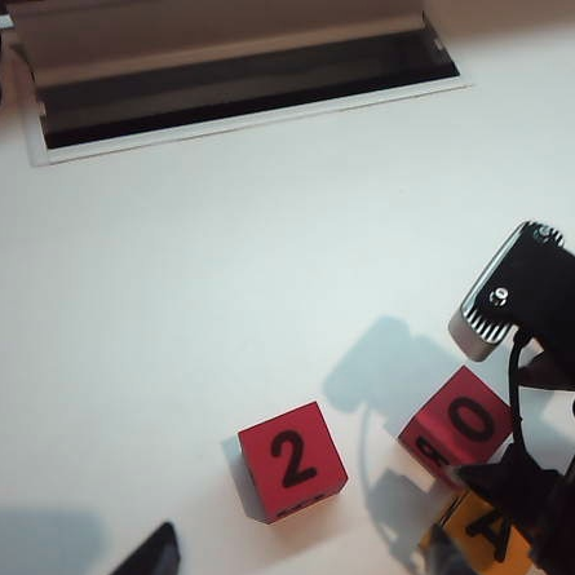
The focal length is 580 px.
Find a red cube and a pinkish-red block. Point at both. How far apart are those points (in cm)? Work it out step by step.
Red cube: pixel (291, 458), depth ≈ 34.2 cm
Pinkish-red block: pixel (460, 427), depth ≈ 36.5 cm
Difference in the image plane ≈ 10.4 cm
Depth difference = 36.5 − 34.2 = 2.3 cm
Straight-line distance = √(difference in the image plane² + depth difference²) = √(10.4² + 2.3²) = 10.7 cm
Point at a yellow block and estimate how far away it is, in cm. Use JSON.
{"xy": [495, 549], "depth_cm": 33.6}
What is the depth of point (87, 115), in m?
0.492
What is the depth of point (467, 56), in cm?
58.5
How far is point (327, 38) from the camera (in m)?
0.570
